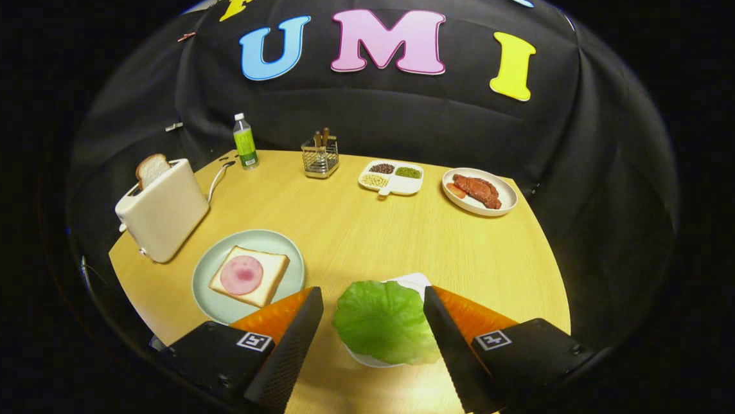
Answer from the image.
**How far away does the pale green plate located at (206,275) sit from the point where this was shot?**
25.4 centimetres

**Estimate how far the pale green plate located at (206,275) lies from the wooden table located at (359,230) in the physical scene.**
29.6 centimetres

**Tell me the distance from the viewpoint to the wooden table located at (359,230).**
38.6 centimetres

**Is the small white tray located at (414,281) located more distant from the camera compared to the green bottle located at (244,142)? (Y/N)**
N

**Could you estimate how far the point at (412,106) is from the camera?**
57.9 centimetres

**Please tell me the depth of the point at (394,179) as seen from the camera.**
51.3 centimetres

